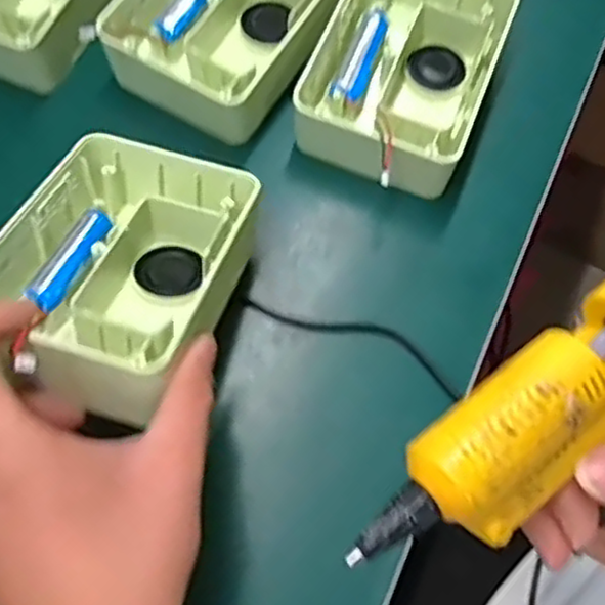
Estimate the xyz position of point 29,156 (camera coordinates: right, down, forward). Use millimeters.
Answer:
(-175, -94, 479)

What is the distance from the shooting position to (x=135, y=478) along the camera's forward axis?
0.300 metres

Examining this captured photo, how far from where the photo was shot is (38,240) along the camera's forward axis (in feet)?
1.255

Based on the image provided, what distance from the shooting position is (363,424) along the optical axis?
415mm

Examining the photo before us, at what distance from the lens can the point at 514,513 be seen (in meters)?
0.230

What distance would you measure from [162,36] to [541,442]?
363 mm

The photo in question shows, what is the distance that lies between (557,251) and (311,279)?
0.912 meters

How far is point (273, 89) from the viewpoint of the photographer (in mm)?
467

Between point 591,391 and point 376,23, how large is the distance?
0.329 m

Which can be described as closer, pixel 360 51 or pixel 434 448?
pixel 434 448

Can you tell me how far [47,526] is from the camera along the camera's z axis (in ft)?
0.895

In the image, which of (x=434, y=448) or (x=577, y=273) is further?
(x=577, y=273)

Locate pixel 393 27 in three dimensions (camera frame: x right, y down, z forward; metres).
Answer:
(0.065, -0.195, 0.516)

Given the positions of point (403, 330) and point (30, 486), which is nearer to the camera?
point (30, 486)

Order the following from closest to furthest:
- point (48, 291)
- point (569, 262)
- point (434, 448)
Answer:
point (434, 448) → point (48, 291) → point (569, 262)

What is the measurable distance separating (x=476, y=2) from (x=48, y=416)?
361 millimetres

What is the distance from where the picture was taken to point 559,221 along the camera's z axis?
3.862 feet

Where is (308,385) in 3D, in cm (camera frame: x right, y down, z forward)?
(0.4, 4.7, 42.0)

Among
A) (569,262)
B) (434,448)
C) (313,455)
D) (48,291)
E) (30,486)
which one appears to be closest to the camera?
(434,448)

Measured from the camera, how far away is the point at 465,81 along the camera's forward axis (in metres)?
0.470

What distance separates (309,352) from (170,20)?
0.235 metres

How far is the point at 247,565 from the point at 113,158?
9.09 inches

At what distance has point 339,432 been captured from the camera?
0.412m
